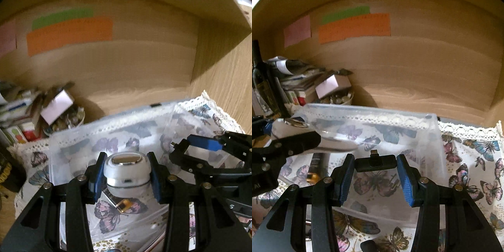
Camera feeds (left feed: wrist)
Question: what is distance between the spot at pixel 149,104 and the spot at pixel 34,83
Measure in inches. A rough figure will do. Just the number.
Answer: 14

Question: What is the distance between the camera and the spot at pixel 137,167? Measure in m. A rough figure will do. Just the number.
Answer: 0.09

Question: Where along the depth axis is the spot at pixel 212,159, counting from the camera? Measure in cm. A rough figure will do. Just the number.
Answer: 21

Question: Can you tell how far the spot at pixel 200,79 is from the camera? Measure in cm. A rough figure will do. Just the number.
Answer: 36

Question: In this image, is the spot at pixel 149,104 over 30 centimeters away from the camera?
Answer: yes

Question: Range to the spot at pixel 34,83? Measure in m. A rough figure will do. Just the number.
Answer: 0.21

